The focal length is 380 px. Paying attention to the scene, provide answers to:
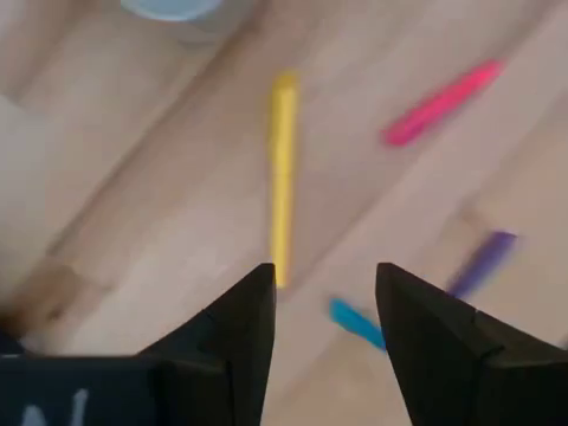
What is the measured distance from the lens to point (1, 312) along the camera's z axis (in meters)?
0.25

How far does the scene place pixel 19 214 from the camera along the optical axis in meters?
0.24

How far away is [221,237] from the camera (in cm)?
25.2

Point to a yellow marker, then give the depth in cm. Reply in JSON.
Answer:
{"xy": [282, 178], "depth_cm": 24.2}

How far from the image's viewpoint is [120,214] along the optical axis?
242 mm

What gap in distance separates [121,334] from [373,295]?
0.573ft

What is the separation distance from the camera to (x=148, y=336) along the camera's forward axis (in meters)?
0.26

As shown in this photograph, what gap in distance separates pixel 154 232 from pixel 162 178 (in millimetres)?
36

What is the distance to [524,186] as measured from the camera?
10.40 inches

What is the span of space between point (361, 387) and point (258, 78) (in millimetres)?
231

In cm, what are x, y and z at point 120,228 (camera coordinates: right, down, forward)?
(-10.3, 1.0, 24.4)

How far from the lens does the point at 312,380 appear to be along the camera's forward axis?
0.916ft

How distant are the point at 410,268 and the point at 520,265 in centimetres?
8.6

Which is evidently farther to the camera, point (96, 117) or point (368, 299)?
point (368, 299)

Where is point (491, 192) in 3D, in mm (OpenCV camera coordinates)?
(145, -14, 263)

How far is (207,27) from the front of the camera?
22.6 centimetres

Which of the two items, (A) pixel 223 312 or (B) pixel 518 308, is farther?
(B) pixel 518 308
